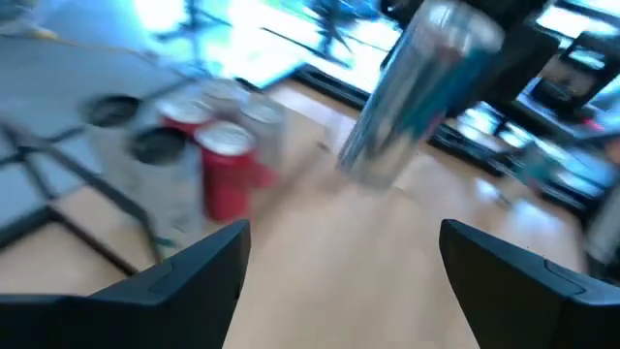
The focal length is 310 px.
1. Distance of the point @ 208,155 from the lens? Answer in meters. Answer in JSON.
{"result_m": 0.329}
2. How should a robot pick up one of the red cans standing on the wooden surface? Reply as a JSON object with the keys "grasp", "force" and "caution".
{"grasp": "close the fingers around the sides of the can's body", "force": "gentle but firm, so the thin wall isn't dented", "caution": "avoid knocking over the neighbouring cans, and keep it upright in case it's open"}
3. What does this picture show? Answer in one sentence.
A blurry view past two dark gripper fingers shows a light wooden surface with a group of red and silvery cans standing on the left and another shiny can tilted in the air above the surface.
